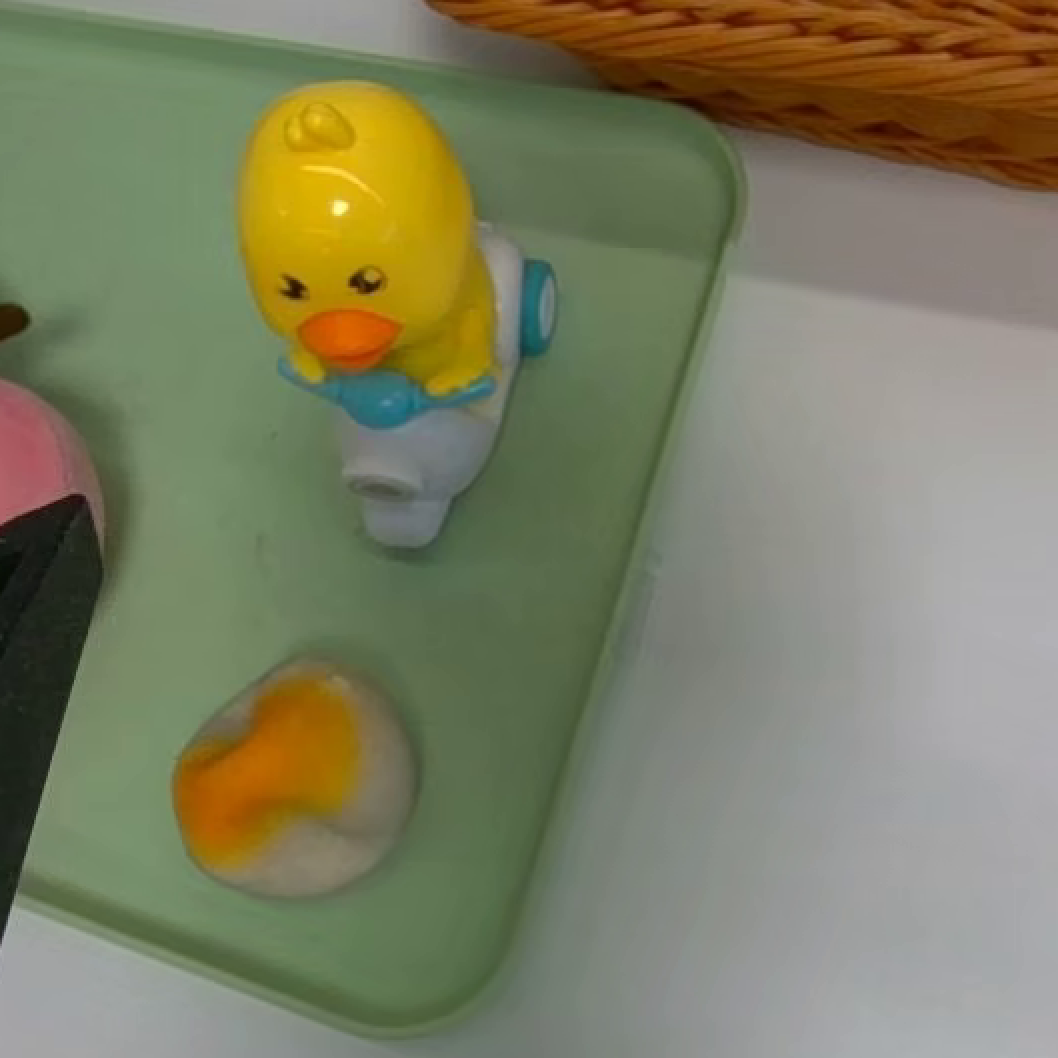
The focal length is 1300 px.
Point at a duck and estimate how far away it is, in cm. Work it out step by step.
Pixel: (359, 217)
Edge pixels: (247, 274), (477, 223)
Apparent span = sqrt((477 - 247)^2 + (274 - 223)^2) = 236 px
Physical span ≈ 5.1 cm
Distance = focal length * physical span / apparent span = 1300 * 5.1 / 236 = 28.1 cm
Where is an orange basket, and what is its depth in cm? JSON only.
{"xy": [865, 31], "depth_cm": 28.2}
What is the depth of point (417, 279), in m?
0.278
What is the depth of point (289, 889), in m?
0.330
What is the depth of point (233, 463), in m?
0.385
